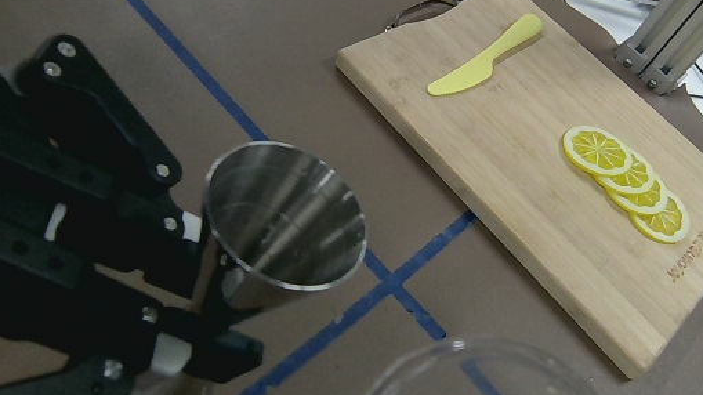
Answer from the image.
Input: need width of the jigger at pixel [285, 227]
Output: 4.7cm
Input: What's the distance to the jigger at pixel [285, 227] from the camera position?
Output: 20.9cm
